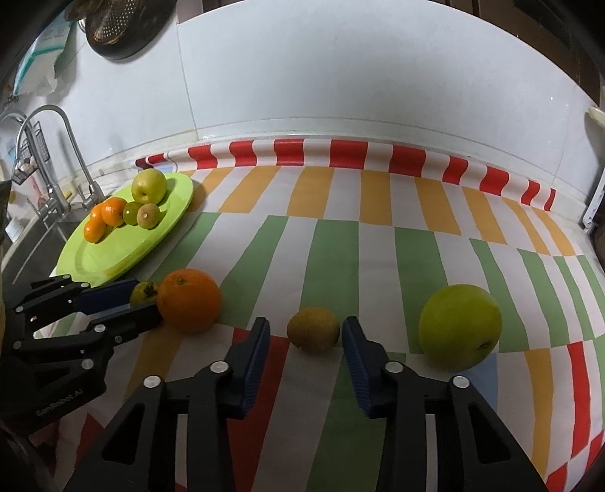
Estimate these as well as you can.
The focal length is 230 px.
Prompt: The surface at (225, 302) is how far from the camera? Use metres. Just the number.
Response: 0.153

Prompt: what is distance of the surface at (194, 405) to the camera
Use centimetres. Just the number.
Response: 5.5

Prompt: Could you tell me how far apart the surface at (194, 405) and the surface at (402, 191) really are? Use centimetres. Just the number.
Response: 26.0

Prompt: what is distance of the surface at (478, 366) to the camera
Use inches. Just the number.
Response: 4.2

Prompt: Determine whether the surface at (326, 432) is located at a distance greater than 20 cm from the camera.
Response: no

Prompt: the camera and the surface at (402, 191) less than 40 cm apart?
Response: yes

